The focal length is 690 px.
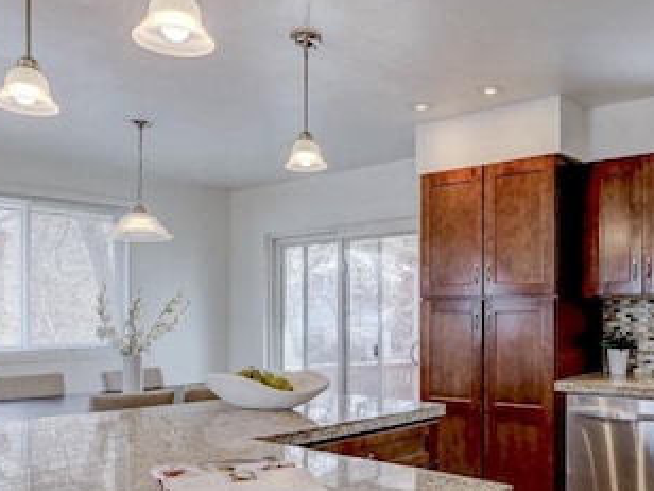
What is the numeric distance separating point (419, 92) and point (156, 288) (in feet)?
11.0

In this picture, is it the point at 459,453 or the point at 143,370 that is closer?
the point at 459,453

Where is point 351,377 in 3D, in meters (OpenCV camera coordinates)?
(0.21, 1.10, 5.67)

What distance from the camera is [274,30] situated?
3069 mm

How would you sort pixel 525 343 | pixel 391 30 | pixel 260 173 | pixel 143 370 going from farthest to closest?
pixel 260 173
pixel 143 370
pixel 525 343
pixel 391 30

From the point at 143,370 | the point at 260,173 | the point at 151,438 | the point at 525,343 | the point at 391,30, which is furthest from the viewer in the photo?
the point at 260,173

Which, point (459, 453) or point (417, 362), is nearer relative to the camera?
point (459, 453)

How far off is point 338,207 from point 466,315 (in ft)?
7.08

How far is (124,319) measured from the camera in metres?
5.98

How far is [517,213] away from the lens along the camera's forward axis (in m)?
3.76

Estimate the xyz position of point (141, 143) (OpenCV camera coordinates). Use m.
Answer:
(-1.22, -0.67, 5.11)

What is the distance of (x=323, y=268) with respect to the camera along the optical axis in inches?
238

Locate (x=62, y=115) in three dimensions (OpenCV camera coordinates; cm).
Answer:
(-151, -73, 452)

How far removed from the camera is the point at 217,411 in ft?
8.57

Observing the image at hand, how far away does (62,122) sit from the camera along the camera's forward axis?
4.67m

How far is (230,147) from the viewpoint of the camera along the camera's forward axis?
5.15m

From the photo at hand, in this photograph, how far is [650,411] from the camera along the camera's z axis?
3.08 metres

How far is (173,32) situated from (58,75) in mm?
2100

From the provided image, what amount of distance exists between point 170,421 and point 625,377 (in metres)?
2.47

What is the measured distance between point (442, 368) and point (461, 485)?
8.74 feet

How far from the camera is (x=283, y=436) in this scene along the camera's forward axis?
6.88ft

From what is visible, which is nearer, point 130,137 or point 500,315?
point 500,315

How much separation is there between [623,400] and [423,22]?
6.57 ft
